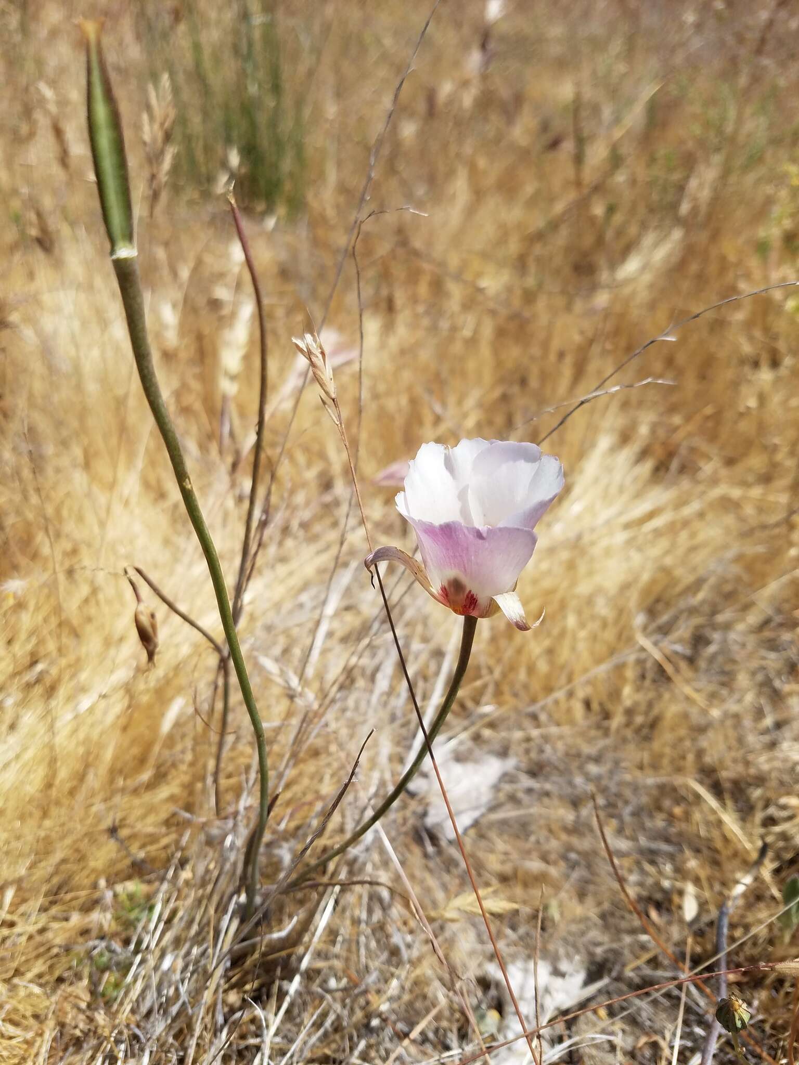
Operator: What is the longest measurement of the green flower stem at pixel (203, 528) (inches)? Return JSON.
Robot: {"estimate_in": 5.8}
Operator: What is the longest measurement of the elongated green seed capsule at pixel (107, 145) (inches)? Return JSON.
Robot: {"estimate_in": 1.8}
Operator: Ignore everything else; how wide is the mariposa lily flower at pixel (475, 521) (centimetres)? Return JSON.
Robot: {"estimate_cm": 4.7}
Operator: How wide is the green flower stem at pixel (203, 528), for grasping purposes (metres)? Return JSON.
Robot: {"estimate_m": 0.004}
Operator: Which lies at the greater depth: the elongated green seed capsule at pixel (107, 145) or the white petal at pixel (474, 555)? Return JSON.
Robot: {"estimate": "white petal"}
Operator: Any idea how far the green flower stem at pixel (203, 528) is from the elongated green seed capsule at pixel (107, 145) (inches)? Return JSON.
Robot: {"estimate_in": 3.4}
